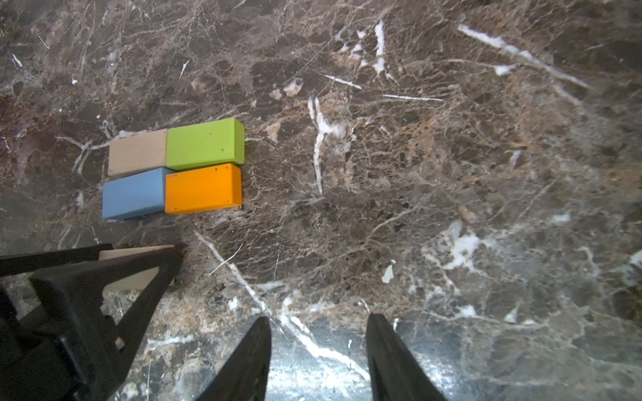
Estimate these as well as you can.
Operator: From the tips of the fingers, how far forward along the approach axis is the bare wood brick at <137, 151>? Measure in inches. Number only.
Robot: 4.7
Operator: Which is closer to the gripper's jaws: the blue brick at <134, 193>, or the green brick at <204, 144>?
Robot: green brick
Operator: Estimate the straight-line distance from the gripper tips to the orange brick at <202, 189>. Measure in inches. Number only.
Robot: 5.0
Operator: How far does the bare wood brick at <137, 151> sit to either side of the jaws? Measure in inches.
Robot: 6.0 to the left
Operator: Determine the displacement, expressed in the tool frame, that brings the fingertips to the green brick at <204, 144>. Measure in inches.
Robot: 3.5 to the left, then 1.8 up, then 4.3 forward
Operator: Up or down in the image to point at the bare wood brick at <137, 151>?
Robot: up
